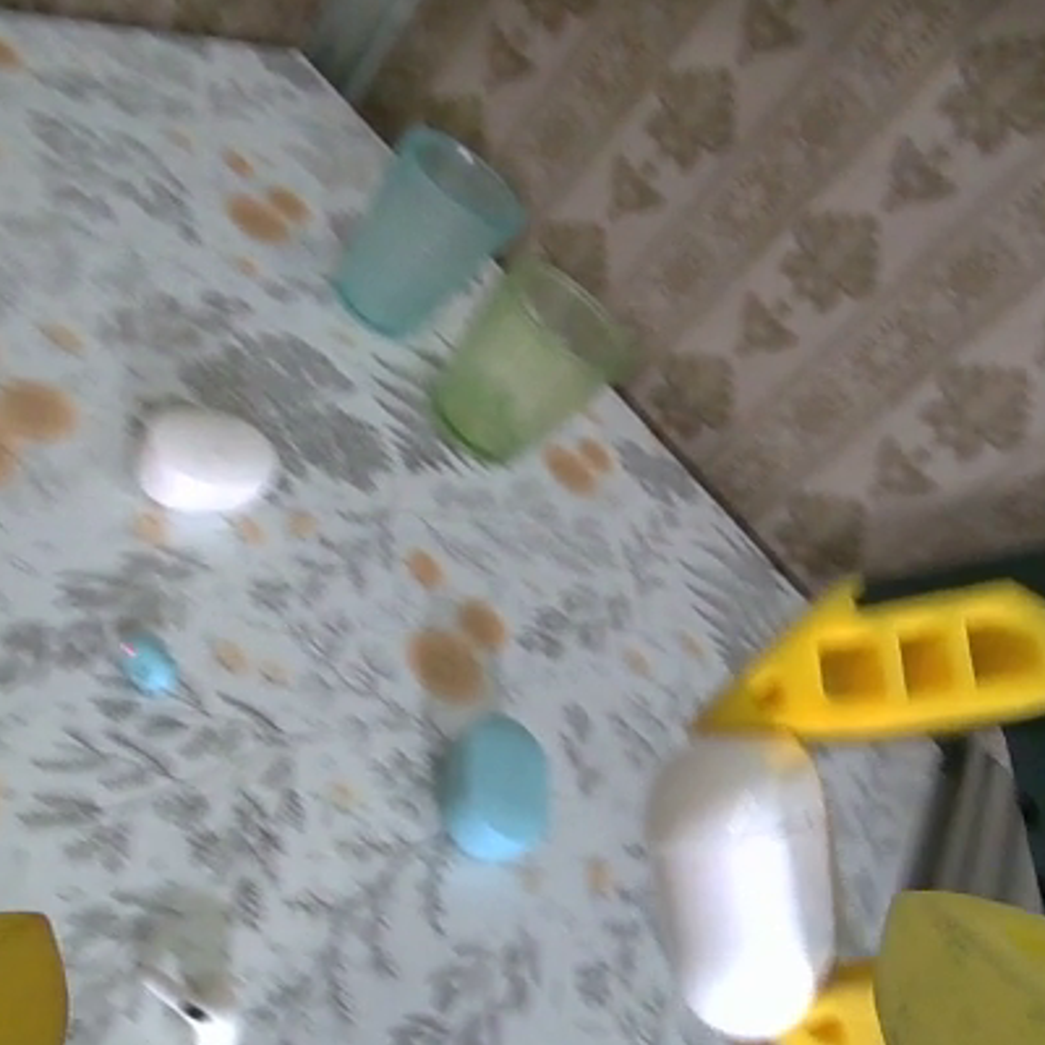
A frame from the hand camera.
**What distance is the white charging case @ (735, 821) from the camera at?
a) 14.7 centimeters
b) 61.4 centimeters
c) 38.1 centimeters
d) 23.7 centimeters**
a

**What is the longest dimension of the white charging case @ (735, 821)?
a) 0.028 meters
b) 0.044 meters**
b

